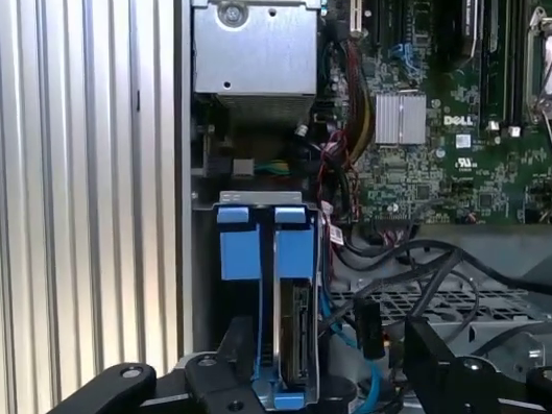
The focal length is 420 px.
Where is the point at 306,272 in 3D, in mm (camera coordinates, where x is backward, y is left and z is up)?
(-226, -17, -36)

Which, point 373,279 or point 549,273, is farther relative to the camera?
point 373,279

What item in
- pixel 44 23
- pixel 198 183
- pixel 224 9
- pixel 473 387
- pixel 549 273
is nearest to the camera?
pixel 473 387

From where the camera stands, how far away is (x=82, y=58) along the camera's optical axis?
37.3cm

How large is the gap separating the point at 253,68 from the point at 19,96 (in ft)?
0.887

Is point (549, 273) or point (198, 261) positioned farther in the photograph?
point (549, 273)

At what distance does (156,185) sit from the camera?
0.381 metres

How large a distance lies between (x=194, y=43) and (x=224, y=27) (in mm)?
17

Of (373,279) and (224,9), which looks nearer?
(224,9)

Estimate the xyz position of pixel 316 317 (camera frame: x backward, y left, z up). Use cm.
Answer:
(-23.6, -2.3, -6.3)

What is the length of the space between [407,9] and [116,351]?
1.318 ft

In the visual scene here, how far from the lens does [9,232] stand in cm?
37.7

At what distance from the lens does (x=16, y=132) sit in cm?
37.3

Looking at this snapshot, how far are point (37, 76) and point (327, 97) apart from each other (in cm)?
25.6

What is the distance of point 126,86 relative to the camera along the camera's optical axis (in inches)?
14.79

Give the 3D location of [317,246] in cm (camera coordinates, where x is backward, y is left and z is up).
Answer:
(-22.7, -2.3, -2.2)

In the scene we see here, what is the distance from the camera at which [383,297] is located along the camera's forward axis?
35.4 cm

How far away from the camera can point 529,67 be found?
0.352m

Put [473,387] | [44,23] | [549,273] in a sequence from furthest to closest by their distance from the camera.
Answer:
[44,23]
[549,273]
[473,387]

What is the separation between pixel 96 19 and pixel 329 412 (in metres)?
0.370

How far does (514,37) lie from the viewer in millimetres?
344

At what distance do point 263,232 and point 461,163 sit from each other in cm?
22.0

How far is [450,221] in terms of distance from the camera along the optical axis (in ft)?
1.193
